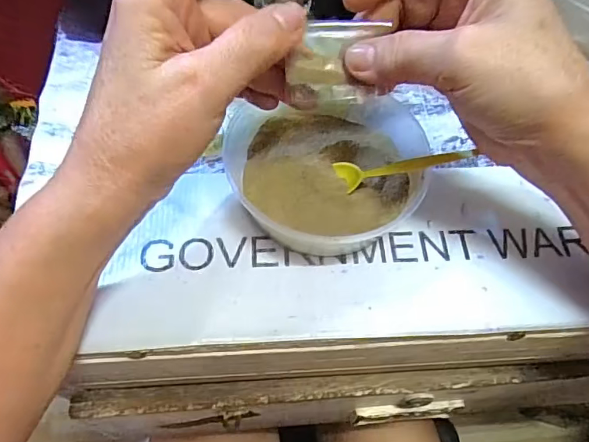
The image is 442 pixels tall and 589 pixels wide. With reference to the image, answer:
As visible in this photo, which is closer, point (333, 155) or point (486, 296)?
point (486, 296)

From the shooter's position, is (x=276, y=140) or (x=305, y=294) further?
(x=276, y=140)

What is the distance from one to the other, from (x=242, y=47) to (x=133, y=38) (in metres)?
0.041

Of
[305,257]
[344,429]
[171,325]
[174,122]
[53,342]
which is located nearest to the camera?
[174,122]

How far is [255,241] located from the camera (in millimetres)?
272

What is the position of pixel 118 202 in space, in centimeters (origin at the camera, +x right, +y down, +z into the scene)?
(-7.2, -0.7, 19.3)

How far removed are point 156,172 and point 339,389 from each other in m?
0.203

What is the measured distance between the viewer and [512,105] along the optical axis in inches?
7.51

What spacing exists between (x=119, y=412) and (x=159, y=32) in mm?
240

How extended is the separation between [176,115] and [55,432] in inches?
34.84

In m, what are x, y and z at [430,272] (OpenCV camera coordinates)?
(0.080, 0.031, 0.268)

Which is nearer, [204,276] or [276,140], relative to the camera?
[204,276]

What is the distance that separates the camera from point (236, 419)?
316 mm

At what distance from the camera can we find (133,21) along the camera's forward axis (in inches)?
7.21

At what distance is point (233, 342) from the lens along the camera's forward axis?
240mm

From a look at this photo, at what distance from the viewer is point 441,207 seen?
0.287 metres

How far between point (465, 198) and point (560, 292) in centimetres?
7.8

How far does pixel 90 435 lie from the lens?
85.7 centimetres

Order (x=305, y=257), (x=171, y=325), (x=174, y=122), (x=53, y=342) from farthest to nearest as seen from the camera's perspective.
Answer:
(x=305, y=257)
(x=171, y=325)
(x=53, y=342)
(x=174, y=122)

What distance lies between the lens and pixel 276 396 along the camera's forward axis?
31.2 cm

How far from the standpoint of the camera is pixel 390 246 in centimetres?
27.5

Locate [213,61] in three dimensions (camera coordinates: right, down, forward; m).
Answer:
(-0.031, -0.061, 0.184)

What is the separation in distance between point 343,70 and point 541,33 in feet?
0.283
